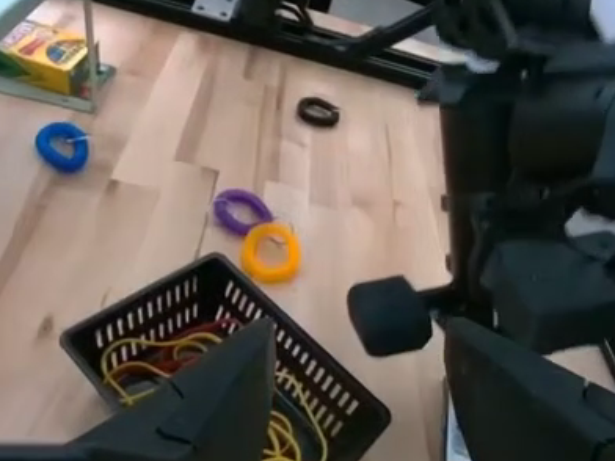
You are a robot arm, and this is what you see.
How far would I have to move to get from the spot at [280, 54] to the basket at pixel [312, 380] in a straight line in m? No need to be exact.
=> 0.51 meters
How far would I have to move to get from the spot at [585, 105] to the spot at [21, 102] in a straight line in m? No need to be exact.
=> 0.48 meters
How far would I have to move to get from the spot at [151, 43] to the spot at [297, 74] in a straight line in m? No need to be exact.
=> 0.18 meters
